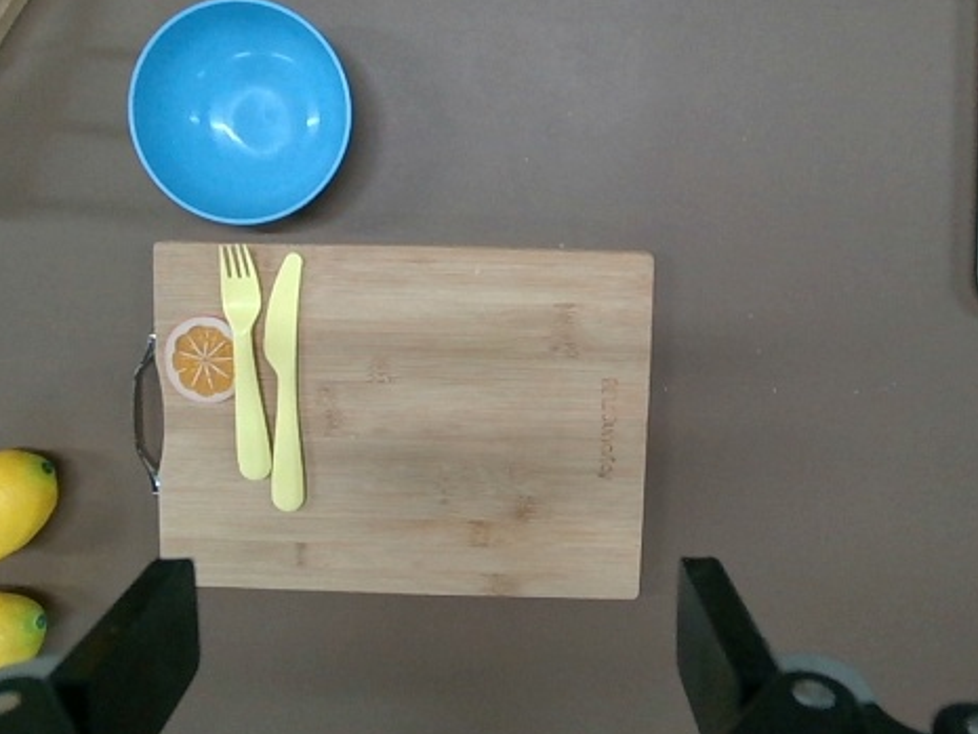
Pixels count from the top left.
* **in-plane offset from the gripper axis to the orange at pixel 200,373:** Left by 184 mm and down by 41 mm.
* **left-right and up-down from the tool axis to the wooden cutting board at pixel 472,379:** Left by 3 mm and down by 46 mm.
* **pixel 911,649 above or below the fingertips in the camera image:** Below.
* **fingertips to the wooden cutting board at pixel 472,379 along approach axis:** 378 mm.
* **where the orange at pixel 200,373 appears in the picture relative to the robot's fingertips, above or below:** Above.
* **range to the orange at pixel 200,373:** 543 mm.
